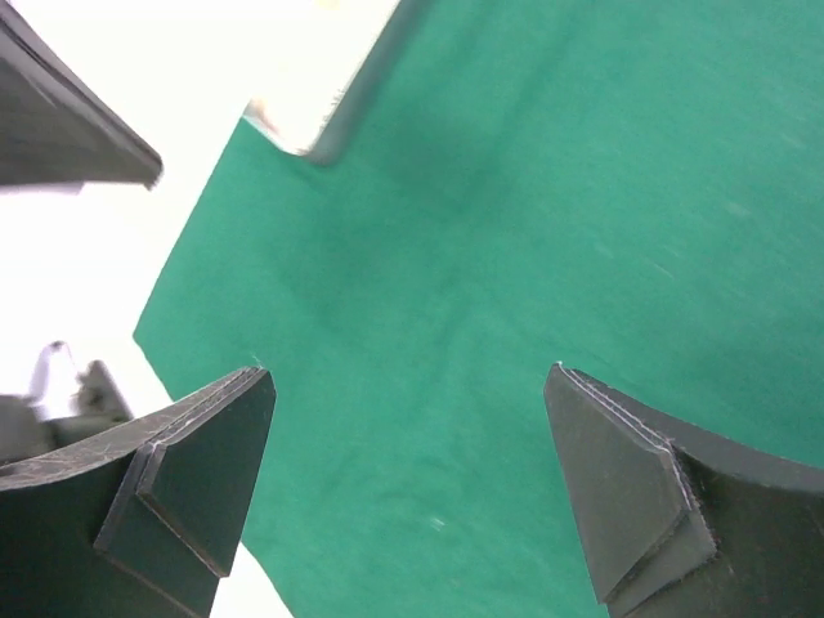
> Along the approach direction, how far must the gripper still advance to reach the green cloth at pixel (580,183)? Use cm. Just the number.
15.9
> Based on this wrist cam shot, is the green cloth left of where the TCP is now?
no
